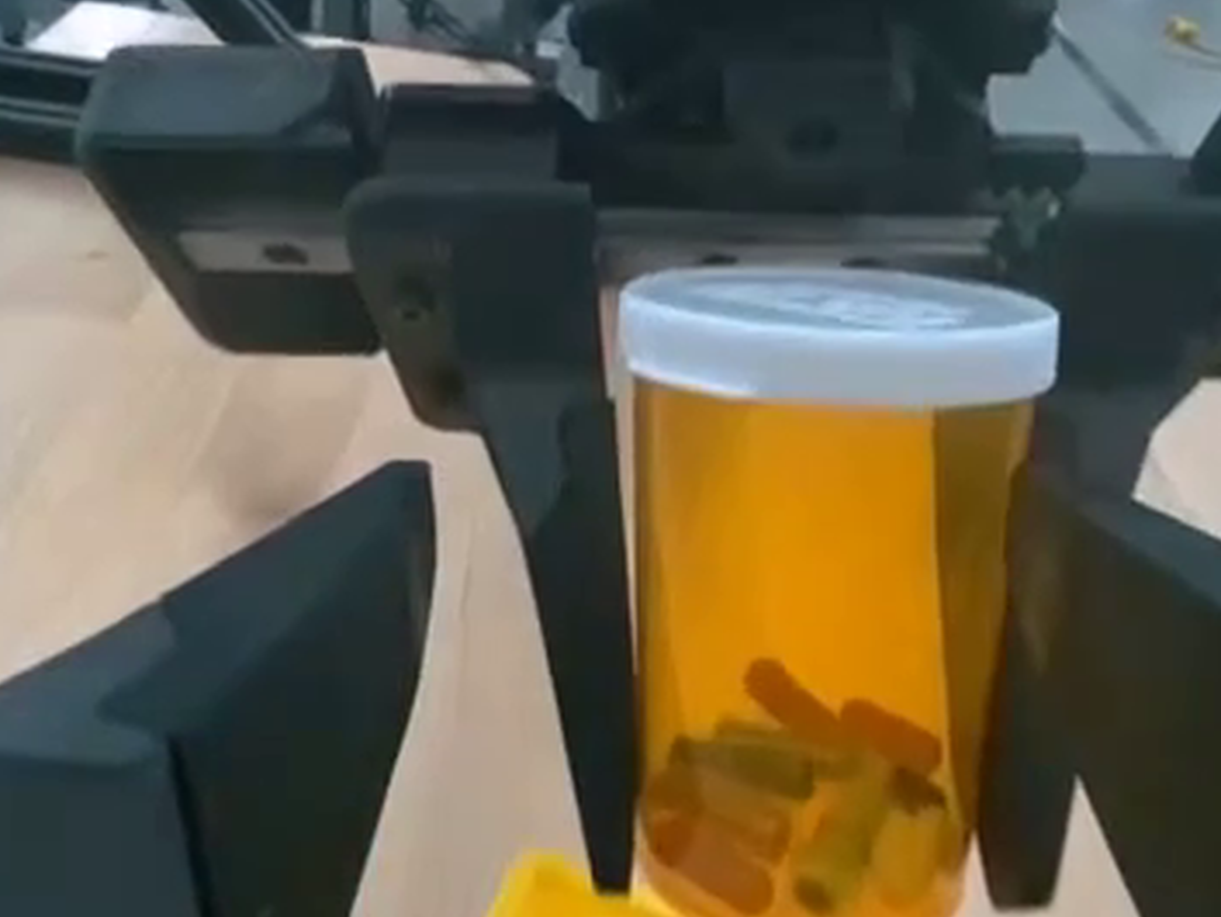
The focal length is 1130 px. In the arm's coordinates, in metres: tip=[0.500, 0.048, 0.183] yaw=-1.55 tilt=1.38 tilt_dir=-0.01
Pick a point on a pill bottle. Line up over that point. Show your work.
Pill bottle: pixel (838, 385)
Where the gripper would land: (725, 546)
Offset right in the image ≈ 0.006 m
Offset up in the image ≈ -0.002 m
Image right, in the arm's axes = (cos(yaw), sin(yaw)) = (cos(-1.55), sin(-1.55)) = (0.021, -1.000)
Image up, in the arm's axes = (-sin(yaw), cos(yaw)) = (1.000, 0.021)
Move = offset right × image right + offset up × image up = 0.006 × (0.021, -1.000) + (-0.002) × (1.000, 0.021) = (-0.002, -0.006) m
Target = tip + move = (0.500, 0.048) + (-0.002, -0.006) = (0.498, 0.042) m
Length of the move = √((-0.002)² + (-0.006)²) = 0.006 m
Already lined up (within 0.02 m)? 0.006 < 0.02, so yes
